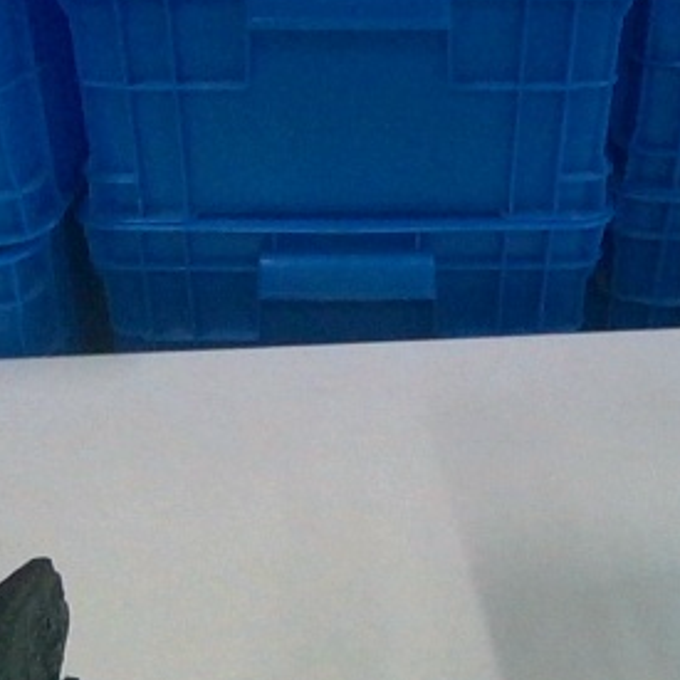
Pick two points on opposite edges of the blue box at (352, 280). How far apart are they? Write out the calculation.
Actual span ≈ 28.7 cm
Edges: (108, 285), (587, 277)
Span in pixels = √((587 − 108)² + (285 − 277)²) = 479 px
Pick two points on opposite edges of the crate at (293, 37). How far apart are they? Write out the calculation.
Actual span ≈ 28.7 cm
Edges: (75, 42), (618, 31)
Span in pixels = √((618 − 75)² + (42 − 31)²) = 543 px
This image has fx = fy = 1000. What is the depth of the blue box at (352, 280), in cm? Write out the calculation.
Depth = focal length × actual span ÷ span in pixels = 1000 × 28.7 ÷ 479 = 59.9 cm
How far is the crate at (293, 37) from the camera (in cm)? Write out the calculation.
Depth = focal length × actual span ÷ span in pixels = 1000 × 28.7 ÷ 543 = 52.9 cm
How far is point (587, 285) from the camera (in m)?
0.677
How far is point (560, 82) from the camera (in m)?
0.544
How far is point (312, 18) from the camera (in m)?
0.501
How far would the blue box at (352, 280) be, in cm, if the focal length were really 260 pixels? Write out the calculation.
Depth = focal length × actual span ÷ span in pixels = 260 × 28.7 ÷ 479 = 15.6 cm
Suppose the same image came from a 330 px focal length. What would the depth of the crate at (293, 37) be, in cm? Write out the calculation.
Depth = focal length × actual span ÷ span in pixels = 330 × 28.7 ÷ 543 = 17.4 cm
